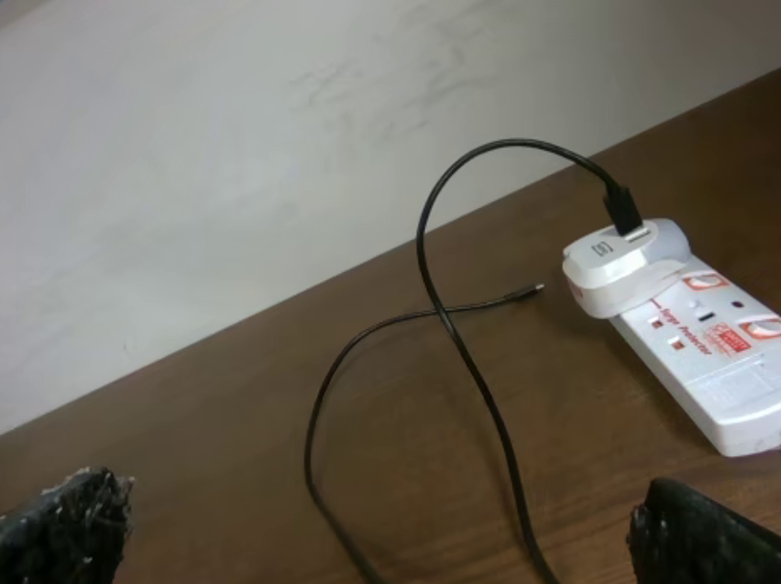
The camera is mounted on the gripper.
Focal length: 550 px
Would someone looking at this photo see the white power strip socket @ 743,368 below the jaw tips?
No.
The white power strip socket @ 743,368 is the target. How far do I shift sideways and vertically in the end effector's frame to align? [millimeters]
Move the gripper 172 mm to the right and 67 mm down.
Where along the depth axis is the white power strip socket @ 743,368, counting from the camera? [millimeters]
The depth is 260 mm.
